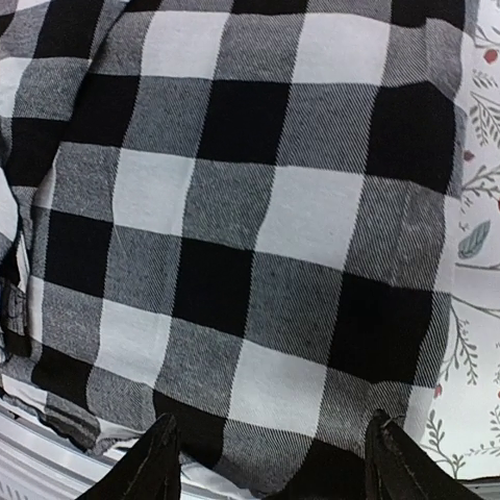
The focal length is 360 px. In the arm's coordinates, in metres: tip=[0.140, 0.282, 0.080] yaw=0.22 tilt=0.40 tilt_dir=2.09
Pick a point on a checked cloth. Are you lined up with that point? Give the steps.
Checked cloth: pixel (195, 197)
Going straight down, the gripper lands at: (286, 365)
Offset right in the image ≈ -0.041 m
Offset up in the image ≈ 0.072 m
Image right, in the arm's axes = (cos(yaw), sin(yaw)) = (cos(0.22), sin(0.22)) = (0.976, 0.218)
Image up, in the arm's axes = (-sin(yaw), cos(yaw)) = (-0.218, 0.976)
Move = offset right × image right + offset up × image up = -0.041 × (0.976, 0.218) + 0.072 × (-0.218, 0.976) = (-0.056, 0.061) m
Goal = tip + move = (0.140, 0.282) + (-0.056, 0.061) = (0.084, 0.343) m
Length of the move = √((-0.056)² + 0.061²) = 0.083 m
Lined up (within 0.02 m)? 0.083 ≥ 0.02, so no
